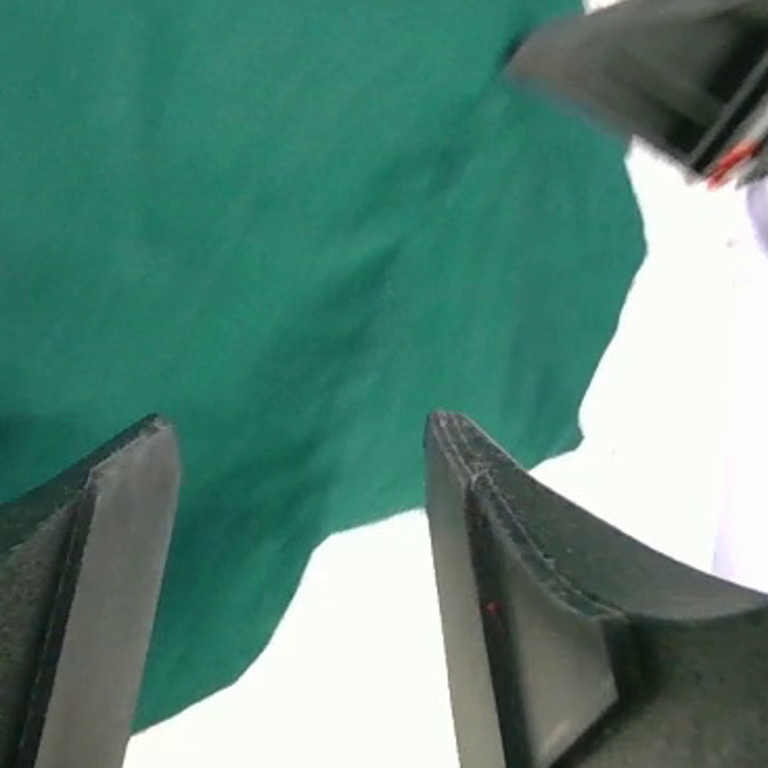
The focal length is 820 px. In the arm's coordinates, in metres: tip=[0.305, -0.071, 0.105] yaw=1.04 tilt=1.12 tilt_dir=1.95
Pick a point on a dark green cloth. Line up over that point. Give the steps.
Dark green cloth: pixel (114, 120)
Spot straight below the gripper: (125, 402)
Error right in the image ≈ -0.003 m
Error up in the image ≈ 0.061 m
Image right, in the arm's axes = (cos(yaw), sin(yaw)) = (cos(1.04), sin(1.04)) = (0.506, 0.862)
Image up, in the arm's axes = (-sin(yaw), cos(yaw)) = (-0.862, 0.506)
Move = error right × image right + error up × image up = -0.003 × (0.506, 0.862) + 0.061 × (-0.862, 0.506) = (-0.054, 0.028) m
New position = tip + move = (0.305, -0.071) + (-0.054, 0.028) = (0.251, -0.043) m
Length of the move = √((-0.054)² + 0.028²) = 0.061 m
Lined up before the move (within 0.02 m)? 0.061 ≥ 0.02, so no
